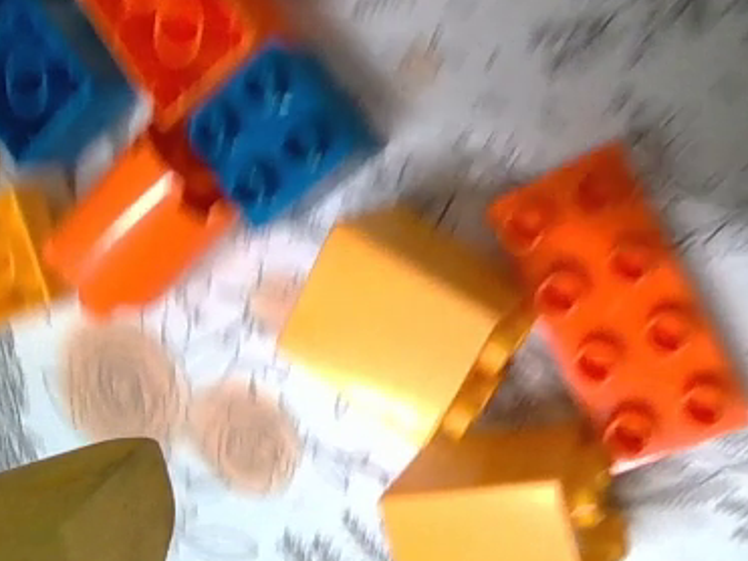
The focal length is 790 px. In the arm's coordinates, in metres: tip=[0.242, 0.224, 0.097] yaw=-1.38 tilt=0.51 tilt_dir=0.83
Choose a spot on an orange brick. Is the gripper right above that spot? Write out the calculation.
Orange brick: at (621, 323)
Where the gripper would land: (574, 327)
Offset right in the image ≈ 0.010 m
Offset up in the image ≈ 0.001 m
Image right, in the arm's axes = (cos(yaw), sin(yaw)) = (cos(-1.38), sin(-1.38)) = (0.190, -0.982)
Image up, in the arm's axes = (-sin(yaw), cos(yaw)) = (0.982, 0.190)
Move = offset right × image right + offset up × image up = 0.010 × (0.190, -0.982) + 0.001 × (0.982, 0.190) = (0.003, -0.010) m
Target = tip + move = (0.242, 0.224) + (0.003, -0.010) = (0.245, 0.214) m
Length of the move = √(0.003² + (-0.010)²) = 0.010 m
Lined up (within 0.02 m)? 0.010 < 0.02, so yes
